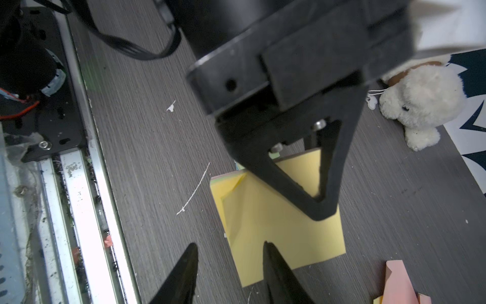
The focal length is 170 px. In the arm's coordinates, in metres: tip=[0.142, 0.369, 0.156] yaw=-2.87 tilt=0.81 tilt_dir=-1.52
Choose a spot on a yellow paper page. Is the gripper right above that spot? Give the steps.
Yellow paper page: pixel (259, 216)
Spot straight below the gripper: (229, 246)
Error right in the image ≈ 0.016 m
Error up in the image ≈ 0.016 m
Image right, in the arm's axes = (cos(yaw), sin(yaw)) = (cos(-2.87), sin(-2.87)) = (-0.963, -0.268)
Image up, in the arm's axes = (-sin(yaw), cos(yaw)) = (0.268, -0.963)
Move = error right × image right + error up × image up = 0.016 × (-0.963, -0.268) + 0.016 × (0.268, -0.963) = (-0.011, -0.020) m
Goal = tip + move = (0.142, 0.369) + (-0.011, -0.020) = (0.131, 0.349) m
Length of the move = √((-0.011)² + (-0.020)²) = 0.023 m
Lined up (within 0.02 m)? 0.023 ≥ 0.02, so no
